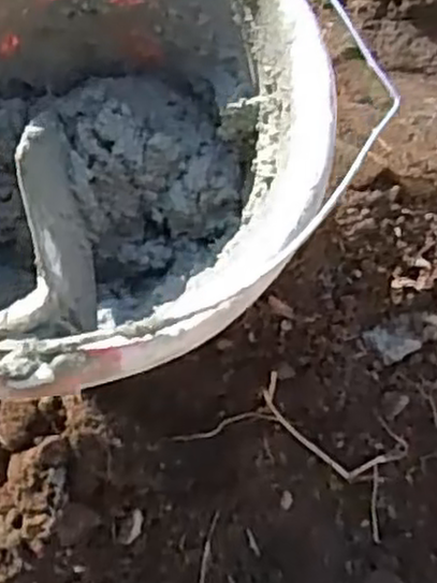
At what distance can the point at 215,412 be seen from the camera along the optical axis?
0.500m

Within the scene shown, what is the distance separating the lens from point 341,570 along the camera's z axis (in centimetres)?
51.4

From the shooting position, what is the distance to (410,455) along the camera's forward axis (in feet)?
1.685

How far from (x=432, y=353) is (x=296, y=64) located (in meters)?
0.246

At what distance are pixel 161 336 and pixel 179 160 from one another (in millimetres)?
143

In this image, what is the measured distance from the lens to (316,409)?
496 mm

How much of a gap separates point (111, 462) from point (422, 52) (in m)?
0.365

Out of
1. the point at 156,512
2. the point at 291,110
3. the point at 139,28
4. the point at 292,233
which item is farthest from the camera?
the point at 156,512

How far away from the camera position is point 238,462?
48.4cm

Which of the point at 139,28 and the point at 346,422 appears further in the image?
the point at 346,422

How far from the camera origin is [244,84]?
40.3 cm

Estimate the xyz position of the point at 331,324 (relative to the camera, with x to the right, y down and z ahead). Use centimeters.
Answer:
(7.0, 2.0, 50.2)

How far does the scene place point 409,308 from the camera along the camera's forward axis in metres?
0.513

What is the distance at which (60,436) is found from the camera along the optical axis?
0.476 metres

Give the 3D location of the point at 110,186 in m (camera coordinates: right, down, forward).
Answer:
(-0.060, -0.058, 0.430)

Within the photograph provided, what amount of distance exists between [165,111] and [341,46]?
0.610ft

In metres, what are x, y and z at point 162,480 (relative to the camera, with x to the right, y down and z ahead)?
(-0.033, 0.109, 0.476)

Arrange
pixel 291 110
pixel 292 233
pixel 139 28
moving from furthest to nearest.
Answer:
1. pixel 139 28
2. pixel 291 110
3. pixel 292 233

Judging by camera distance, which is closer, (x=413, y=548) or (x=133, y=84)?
(x=133, y=84)

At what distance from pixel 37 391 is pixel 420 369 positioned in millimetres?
283

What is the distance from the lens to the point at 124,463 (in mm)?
471

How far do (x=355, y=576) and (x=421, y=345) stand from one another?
0.491 ft
